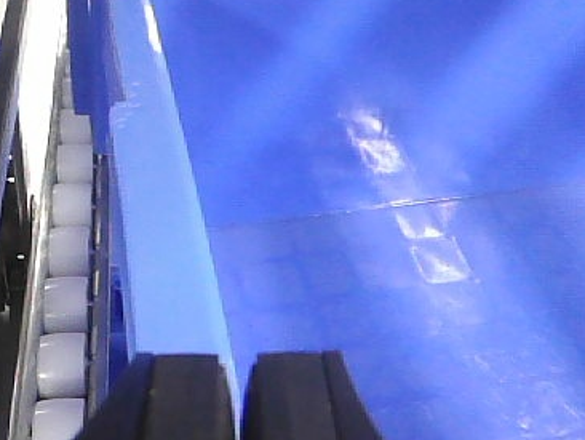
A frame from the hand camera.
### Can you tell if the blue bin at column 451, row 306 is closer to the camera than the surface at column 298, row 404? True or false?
False

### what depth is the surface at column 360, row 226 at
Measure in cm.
44.8

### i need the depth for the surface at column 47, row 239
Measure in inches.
20.3

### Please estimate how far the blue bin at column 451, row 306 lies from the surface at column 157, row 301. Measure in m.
0.252

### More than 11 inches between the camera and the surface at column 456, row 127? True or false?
True

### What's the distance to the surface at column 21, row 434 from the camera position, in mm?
386

